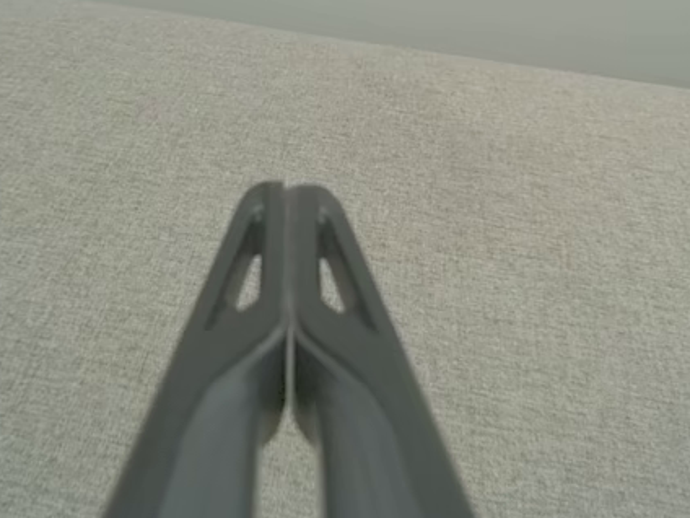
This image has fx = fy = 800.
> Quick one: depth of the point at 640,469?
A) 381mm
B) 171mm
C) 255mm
C
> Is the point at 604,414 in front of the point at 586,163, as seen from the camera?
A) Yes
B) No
A
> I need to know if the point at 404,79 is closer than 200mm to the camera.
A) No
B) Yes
A
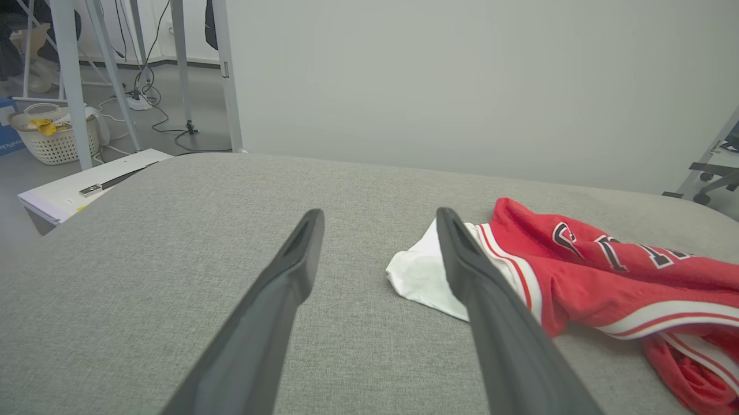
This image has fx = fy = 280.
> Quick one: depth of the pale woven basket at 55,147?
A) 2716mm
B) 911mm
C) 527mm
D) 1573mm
B
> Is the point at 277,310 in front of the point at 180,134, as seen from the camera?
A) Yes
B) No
A
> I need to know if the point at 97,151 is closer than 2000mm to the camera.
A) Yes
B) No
A
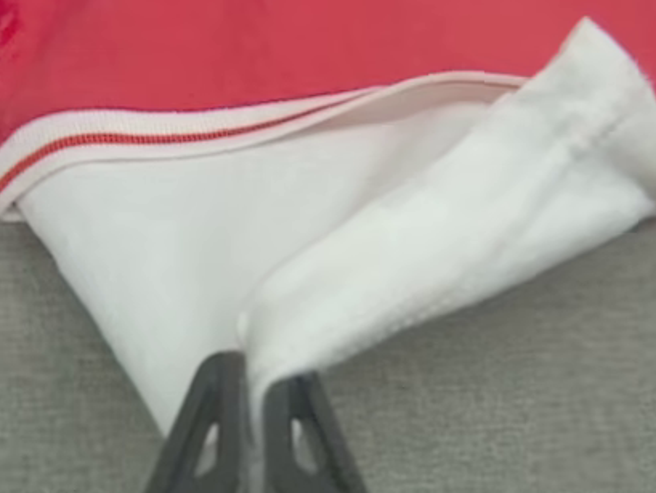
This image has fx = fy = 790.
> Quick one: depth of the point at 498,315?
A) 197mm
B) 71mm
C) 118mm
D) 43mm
A
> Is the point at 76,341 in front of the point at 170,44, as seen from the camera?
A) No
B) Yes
B
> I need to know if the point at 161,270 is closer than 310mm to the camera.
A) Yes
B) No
A
